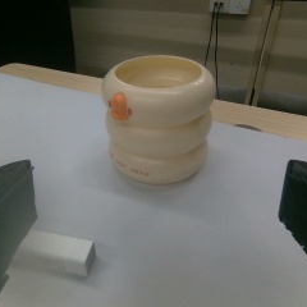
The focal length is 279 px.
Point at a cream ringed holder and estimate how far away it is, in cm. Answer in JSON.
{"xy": [158, 118], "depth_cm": 22.4}
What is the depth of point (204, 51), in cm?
138.8
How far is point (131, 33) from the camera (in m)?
1.497
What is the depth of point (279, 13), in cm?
119.6
